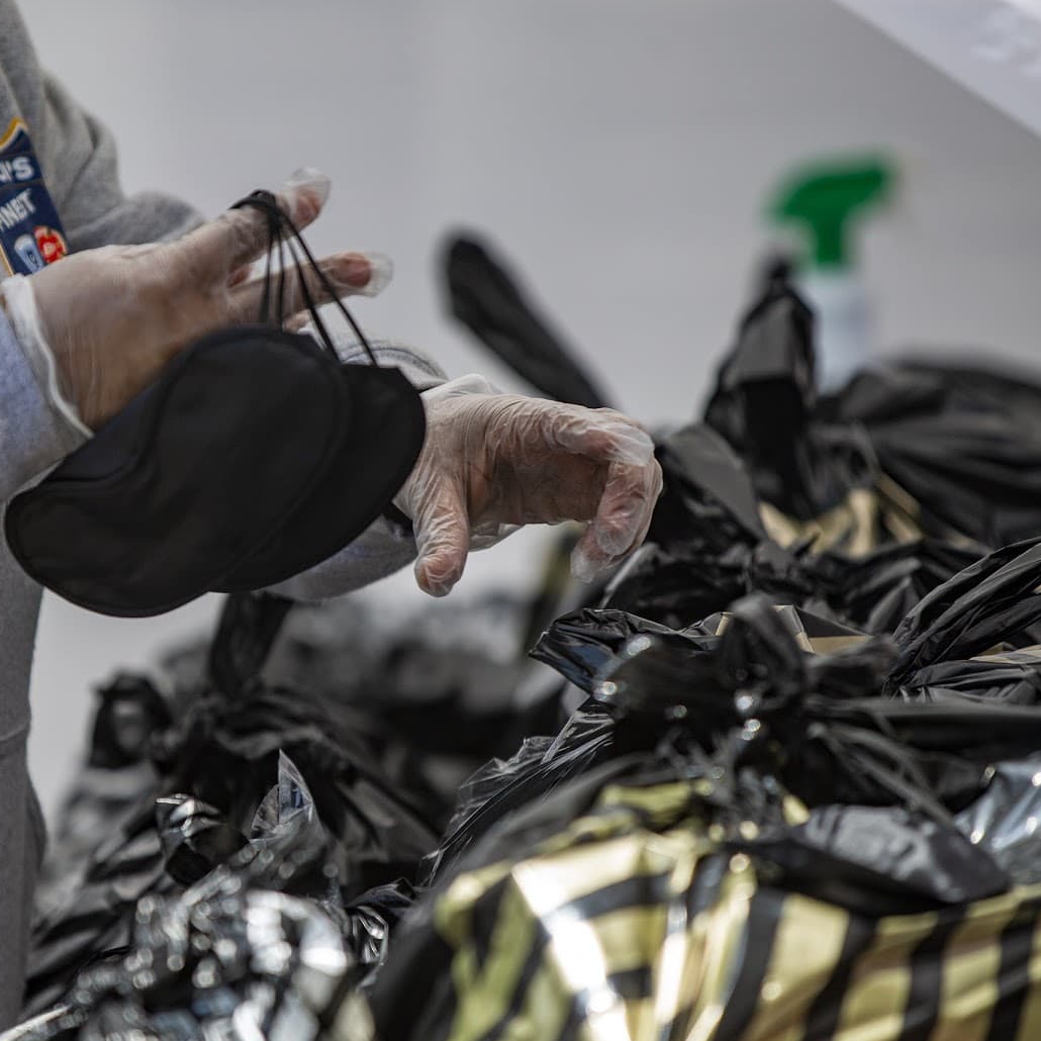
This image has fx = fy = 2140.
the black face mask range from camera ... 97.0 centimetres
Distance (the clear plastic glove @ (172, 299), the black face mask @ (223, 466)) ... 7.9 centimetres
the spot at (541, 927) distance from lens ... 88.4 centimetres
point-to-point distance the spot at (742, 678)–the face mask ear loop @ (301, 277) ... 27.7 centimetres
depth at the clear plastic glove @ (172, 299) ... 97.0 centimetres
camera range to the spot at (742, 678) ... 95.9 centimetres
